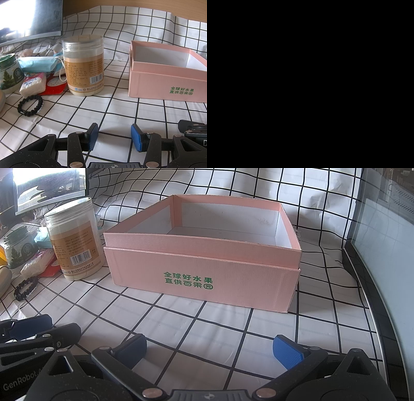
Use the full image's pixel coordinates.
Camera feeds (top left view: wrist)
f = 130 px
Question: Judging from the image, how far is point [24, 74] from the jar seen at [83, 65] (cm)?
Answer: Measured point to point, point [24, 74] and the jar seen at [83, 65] are 18.8 cm apart.

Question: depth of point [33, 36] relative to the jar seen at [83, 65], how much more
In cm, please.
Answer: Relative to the camera, point [33, 36] is deeper than the jar seen at [83, 65] by 19.0 cm.

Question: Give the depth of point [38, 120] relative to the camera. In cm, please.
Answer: From the lens, point [38, 120] is about 17.0 cm away.

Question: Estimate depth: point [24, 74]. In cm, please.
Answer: The image puts point [24, 74] at a depth of 27.4 cm.

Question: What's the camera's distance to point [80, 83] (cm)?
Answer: Along the camera's viewing axis, point [80, 83] is 20.1 cm out.

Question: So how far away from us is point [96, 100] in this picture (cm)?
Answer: Point [96, 100] sits 20.6 cm from the camera.

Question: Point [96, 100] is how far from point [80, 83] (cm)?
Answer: Point [80, 83] and point [96, 100] are 3.7 cm apart.

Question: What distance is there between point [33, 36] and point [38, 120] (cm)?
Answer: A string stretched from point [33, 36] to point [38, 120] would measure 34.0 cm.

